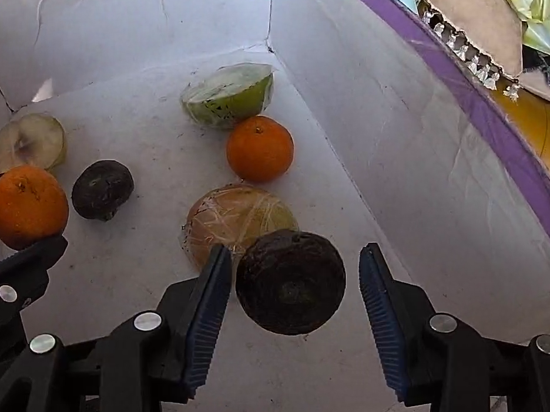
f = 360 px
check: width of the dark round fruit at x=291, y=274 < 0.022 m? Answer yes or no. -> No
Can you tell how far the orange at x=29, y=201 is from the camera in m? Digits only. -> 0.115
